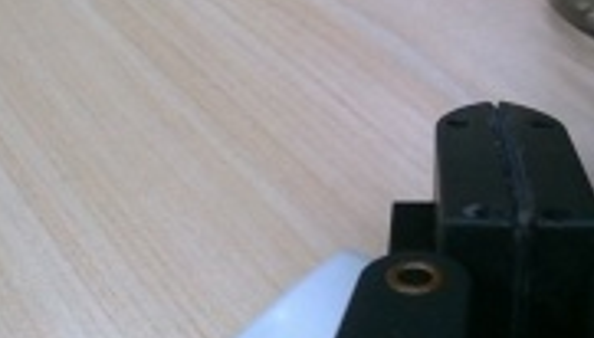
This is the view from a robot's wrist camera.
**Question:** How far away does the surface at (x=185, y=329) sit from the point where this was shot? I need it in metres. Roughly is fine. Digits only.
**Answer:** 0.14

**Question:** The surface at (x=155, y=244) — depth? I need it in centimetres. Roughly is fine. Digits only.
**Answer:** 15

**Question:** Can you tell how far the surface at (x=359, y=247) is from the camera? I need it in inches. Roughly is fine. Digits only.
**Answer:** 6

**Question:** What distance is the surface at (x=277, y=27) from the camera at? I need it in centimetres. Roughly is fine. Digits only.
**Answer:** 17

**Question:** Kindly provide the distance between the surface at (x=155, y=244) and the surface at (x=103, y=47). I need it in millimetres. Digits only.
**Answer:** 56

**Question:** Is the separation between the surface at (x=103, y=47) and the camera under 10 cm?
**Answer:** No

